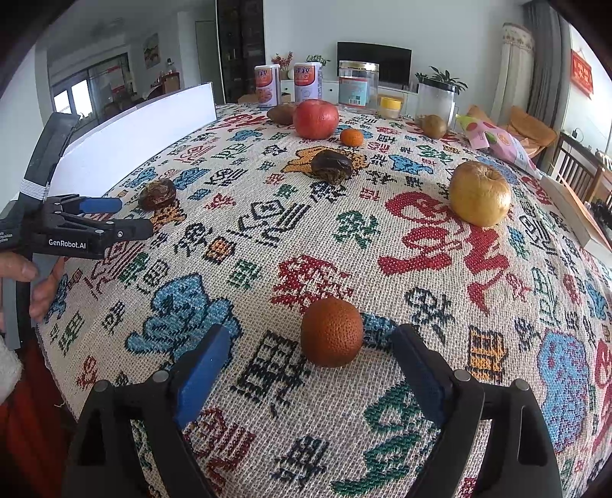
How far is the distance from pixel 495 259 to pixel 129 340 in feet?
0.901

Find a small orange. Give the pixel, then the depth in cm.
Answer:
[332,332], 9.4 cm

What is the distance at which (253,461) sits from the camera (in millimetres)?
74

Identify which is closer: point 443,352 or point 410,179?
point 443,352

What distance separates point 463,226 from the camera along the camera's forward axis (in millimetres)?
177

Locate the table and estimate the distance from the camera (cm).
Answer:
(268, 230), 17.4 cm

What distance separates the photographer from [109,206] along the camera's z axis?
19.8 centimetres

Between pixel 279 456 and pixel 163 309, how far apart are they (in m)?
0.109

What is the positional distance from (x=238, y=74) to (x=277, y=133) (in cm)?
339.1

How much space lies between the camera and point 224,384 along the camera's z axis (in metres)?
0.099

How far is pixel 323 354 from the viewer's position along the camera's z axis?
0.306ft

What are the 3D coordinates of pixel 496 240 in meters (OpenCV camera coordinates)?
(0.172, -0.021, 0.167)

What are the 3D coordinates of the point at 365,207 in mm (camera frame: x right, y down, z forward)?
(48, -47, 192)

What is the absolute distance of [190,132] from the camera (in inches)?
15.13

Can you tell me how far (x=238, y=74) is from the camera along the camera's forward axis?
8.019ft

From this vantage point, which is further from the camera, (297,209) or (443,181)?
(443,181)

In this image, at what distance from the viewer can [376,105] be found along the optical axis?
1.399 ft

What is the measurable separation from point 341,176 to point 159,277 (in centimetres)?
18.0
